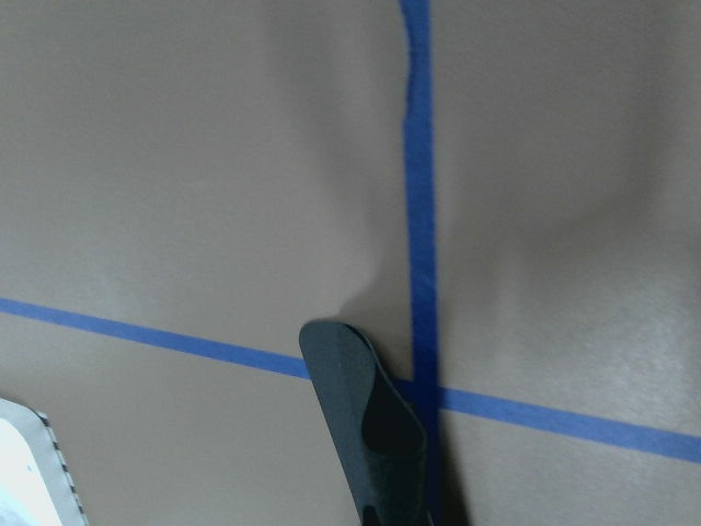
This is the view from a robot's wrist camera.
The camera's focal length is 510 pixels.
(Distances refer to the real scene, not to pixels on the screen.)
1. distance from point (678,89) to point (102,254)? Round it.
approximately 24 centimetres
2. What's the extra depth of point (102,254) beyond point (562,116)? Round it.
approximately 11 centimetres
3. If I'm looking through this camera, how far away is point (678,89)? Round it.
approximately 13 centimetres
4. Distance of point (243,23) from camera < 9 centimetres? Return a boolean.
false
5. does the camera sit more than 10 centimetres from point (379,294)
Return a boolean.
true
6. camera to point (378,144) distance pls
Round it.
approximately 17 centimetres
